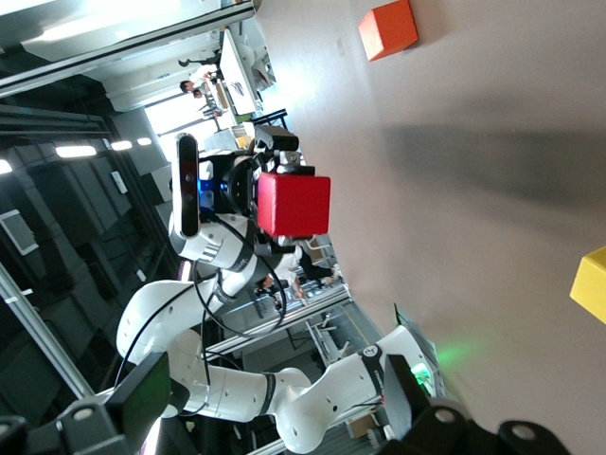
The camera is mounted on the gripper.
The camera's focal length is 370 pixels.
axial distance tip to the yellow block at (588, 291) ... 11.2 centimetres.
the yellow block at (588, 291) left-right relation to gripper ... Right.
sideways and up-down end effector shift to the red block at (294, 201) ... 0.2 centimetres right, 6.5 centimetres up.
